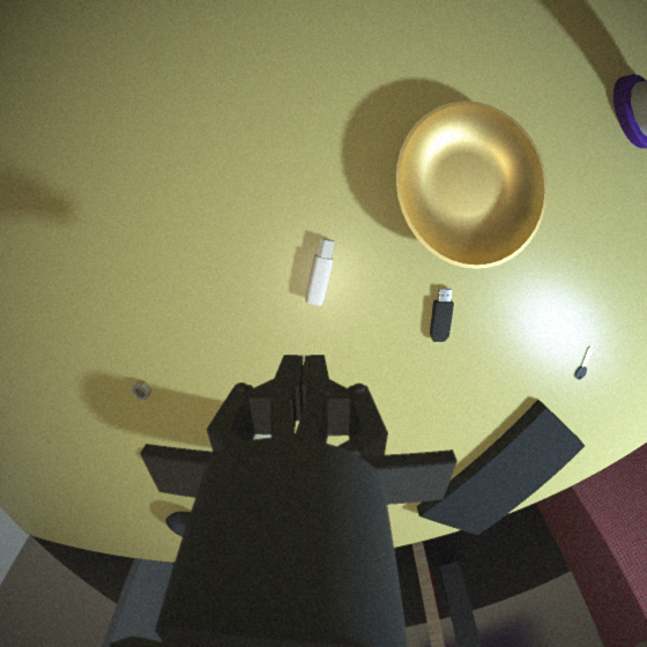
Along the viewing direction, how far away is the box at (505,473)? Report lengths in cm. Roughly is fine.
It's roughly 36cm from the lens.
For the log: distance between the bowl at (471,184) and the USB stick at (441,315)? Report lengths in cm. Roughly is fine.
approx 12cm
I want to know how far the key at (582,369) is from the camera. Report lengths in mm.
Roughly 324mm from the viewpoint.
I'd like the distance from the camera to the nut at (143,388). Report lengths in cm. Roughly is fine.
Close to 32cm.
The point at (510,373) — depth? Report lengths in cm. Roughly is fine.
Estimated at 33cm.
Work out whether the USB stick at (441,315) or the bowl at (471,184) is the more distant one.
The more distant is the USB stick.
